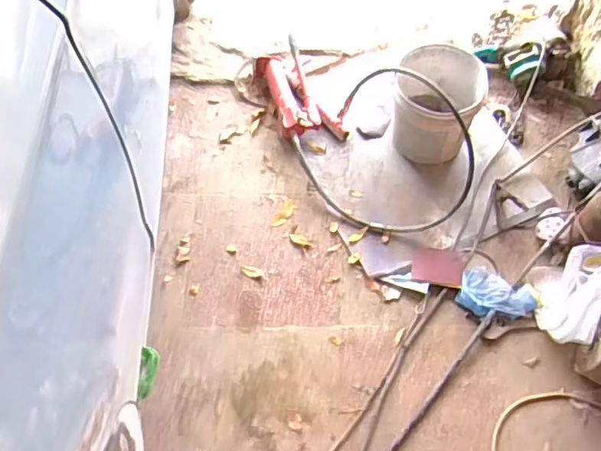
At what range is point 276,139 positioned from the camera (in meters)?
1.76

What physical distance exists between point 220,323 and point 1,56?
2.883ft

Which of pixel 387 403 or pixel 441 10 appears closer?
pixel 387 403

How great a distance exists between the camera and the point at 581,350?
1.41 meters

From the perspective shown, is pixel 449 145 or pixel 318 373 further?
pixel 449 145

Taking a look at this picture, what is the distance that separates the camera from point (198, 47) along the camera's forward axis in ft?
6.36

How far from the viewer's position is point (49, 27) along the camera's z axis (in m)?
0.84

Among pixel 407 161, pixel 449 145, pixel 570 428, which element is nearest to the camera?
pixel 570 428

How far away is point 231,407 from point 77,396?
76.7cm

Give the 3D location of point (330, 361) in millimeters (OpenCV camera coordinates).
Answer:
(76, 344, 1450)

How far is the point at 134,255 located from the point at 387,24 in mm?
1349

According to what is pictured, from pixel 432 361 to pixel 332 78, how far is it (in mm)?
985

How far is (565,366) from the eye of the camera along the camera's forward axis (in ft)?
4.74

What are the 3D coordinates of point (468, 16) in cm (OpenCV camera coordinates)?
(62.6, -77.6, 208.7)

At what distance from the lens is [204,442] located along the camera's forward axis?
1358 millimetres

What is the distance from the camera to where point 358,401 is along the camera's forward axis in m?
1.40

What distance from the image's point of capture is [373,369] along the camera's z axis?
4.756ft

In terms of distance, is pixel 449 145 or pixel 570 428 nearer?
pixel 570 428

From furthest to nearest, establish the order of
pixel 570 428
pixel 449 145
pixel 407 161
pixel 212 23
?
pixel 212 23 → pixel 407 161 → pixel 449 145 → pixel 570 428

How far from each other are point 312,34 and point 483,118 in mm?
637

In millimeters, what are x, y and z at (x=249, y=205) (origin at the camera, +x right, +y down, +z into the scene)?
(-147, -58, 1671)

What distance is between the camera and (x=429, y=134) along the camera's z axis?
1609 millimetres

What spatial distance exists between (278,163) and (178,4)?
57.6 centimetres
